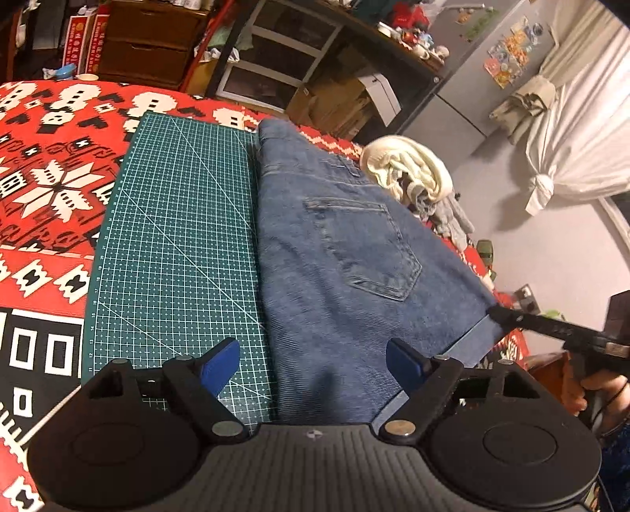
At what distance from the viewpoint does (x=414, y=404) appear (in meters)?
0.071

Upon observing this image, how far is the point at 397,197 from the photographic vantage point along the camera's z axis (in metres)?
0.442

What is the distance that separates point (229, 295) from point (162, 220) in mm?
96

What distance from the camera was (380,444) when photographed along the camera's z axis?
0.056 meters

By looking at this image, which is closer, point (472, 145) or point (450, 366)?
point (450, 366)

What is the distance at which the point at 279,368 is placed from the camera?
0.682 feet

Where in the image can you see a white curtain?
(570,129)

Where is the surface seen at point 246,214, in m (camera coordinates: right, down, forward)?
(-0.072, -0.063, 0.297)

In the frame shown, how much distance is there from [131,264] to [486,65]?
64.34 inches

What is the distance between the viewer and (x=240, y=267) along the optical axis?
258 mm

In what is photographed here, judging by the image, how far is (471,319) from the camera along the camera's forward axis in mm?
271

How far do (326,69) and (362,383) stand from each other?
1.628m

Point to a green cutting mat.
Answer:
[176, 243]

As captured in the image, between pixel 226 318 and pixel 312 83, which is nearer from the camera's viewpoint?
pixel 226 318

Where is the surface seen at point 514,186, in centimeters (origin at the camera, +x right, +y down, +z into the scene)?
(111.7, -49.4, 130.8)

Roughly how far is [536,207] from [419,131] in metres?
0.731

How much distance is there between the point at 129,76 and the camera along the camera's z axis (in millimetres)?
958

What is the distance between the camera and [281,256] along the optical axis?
251 mm

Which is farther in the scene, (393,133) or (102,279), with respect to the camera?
(393,133)
